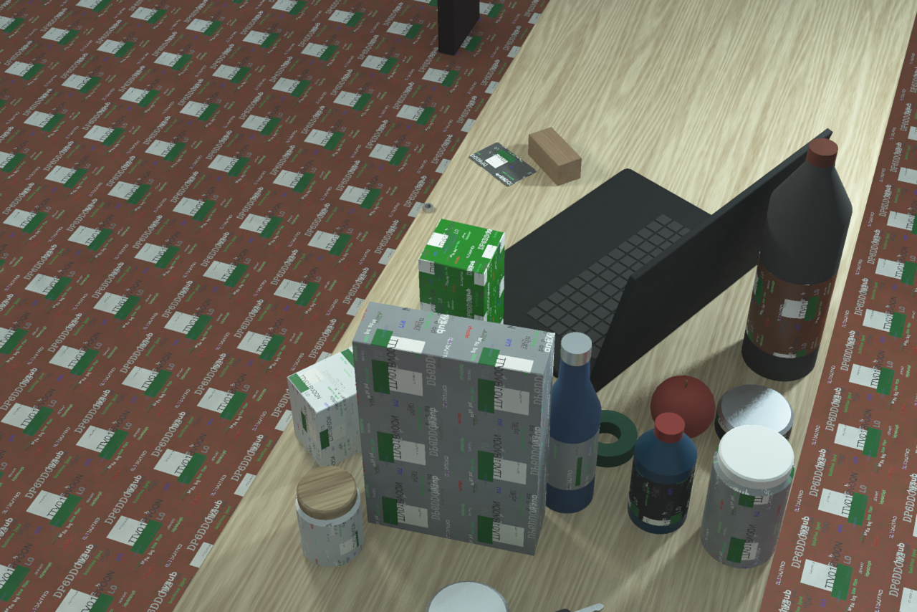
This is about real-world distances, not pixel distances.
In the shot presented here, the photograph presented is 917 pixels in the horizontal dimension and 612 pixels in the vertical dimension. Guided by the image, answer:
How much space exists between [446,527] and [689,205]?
622 millimetres

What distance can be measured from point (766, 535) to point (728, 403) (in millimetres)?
200

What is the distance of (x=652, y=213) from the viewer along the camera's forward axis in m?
1.839

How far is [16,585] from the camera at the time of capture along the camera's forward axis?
218.6cm

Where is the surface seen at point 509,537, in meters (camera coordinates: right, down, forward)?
(0.053, 0.241, 1.447)

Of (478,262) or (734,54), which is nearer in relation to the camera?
(478,262)

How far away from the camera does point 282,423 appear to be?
2.424m

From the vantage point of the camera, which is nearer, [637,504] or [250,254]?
[637,504]

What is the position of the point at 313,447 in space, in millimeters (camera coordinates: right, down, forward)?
(-160, 156, 1540)

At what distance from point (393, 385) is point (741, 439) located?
1.151 ft

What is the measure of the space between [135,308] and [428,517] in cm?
133.1

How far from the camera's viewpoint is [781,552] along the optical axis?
7.279 feet

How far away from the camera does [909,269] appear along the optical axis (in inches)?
106.18

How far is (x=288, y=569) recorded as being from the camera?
4.755ft

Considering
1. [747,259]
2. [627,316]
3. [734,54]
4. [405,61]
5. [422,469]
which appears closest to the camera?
[422,469]

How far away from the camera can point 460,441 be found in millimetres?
1361

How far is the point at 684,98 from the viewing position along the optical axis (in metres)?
2.044
